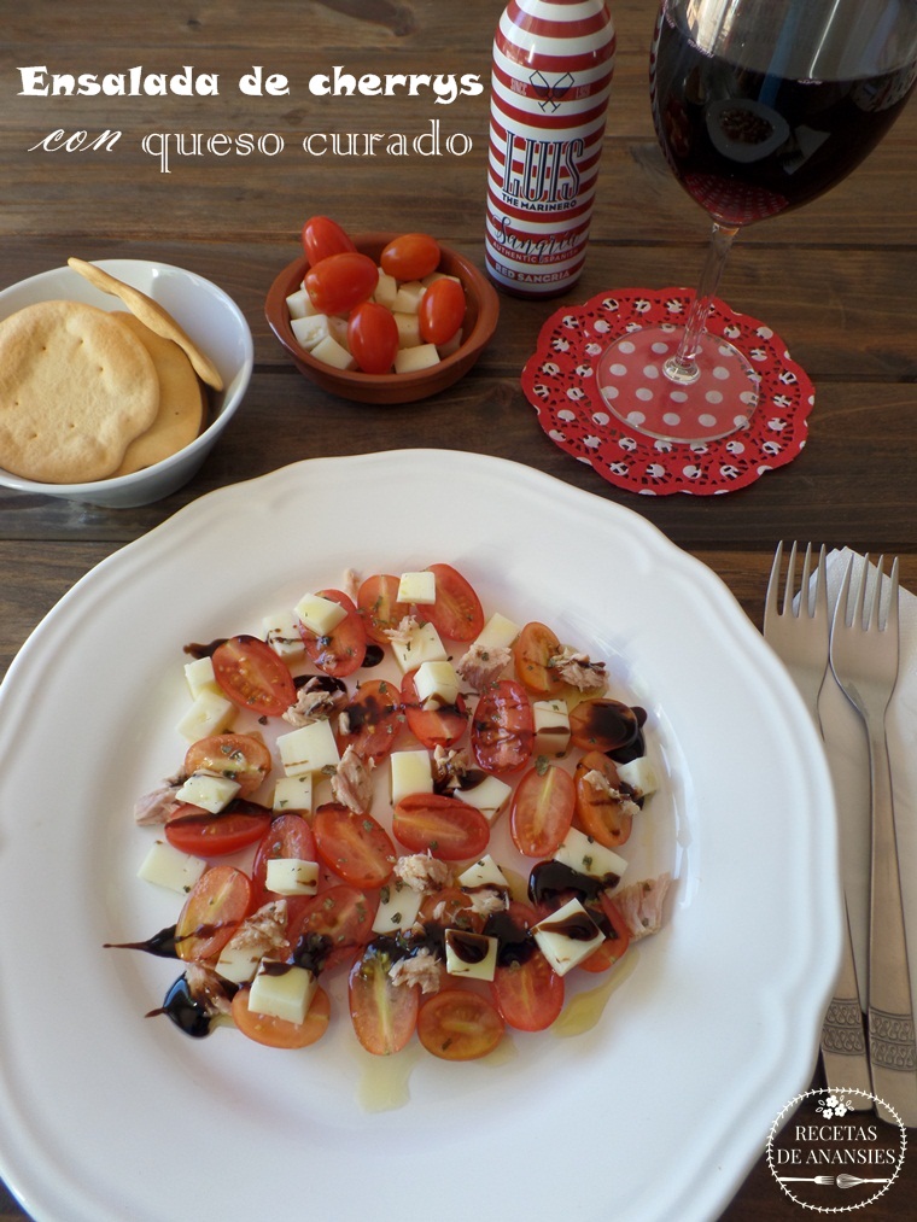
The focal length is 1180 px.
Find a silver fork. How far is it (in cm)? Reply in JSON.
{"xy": [809, 679], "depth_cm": 39.8}
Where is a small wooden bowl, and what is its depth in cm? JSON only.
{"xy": [391, 383], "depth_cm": 46.7}
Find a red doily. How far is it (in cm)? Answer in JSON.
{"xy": [635, 450], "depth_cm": 47.0}
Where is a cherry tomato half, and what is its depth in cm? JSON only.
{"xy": [380, 1005], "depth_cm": 35.1}
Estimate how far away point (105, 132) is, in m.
0.606
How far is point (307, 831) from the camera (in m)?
0.380
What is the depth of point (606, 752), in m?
0.396
